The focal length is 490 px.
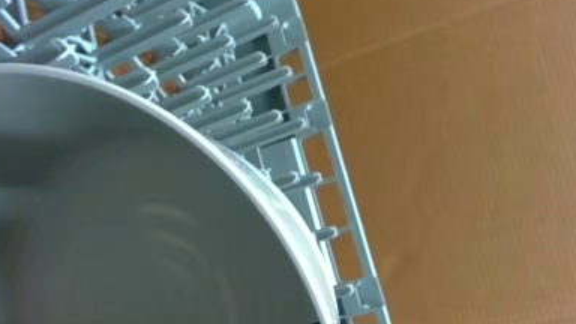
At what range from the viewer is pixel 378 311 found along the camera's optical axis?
18.07 inches

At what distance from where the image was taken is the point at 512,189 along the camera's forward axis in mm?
524

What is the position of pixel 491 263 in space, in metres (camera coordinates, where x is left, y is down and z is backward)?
(-0.234, 0.117, -0.536)

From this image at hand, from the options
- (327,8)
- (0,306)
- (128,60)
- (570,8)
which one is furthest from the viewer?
(327,8)

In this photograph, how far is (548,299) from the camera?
0.51 meters

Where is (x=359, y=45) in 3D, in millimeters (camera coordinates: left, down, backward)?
(-88, -141, -588)

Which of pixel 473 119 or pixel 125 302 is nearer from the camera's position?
pixel 125 302

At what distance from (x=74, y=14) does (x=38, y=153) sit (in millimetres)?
180

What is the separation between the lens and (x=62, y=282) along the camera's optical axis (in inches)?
5.61

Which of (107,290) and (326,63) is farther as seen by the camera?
(326,63)

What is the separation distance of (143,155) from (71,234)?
0.03 meters

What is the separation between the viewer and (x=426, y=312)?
1.858ft

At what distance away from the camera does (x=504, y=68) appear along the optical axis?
524mm

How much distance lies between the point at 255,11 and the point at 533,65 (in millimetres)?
304

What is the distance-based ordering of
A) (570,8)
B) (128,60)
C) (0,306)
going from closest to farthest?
(0,306), (128,60), (570,8)

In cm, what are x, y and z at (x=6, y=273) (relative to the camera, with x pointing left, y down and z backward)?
(7.6, 3.1, -14.0)

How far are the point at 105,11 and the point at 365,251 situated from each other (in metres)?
0.31

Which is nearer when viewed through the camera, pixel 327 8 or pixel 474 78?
pixel 474 78

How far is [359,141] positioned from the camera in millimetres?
591

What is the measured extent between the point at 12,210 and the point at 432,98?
19.37 inches

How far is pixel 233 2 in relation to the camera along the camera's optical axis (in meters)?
0.45

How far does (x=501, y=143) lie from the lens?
527 mm

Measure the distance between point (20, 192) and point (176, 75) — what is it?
0.893ft
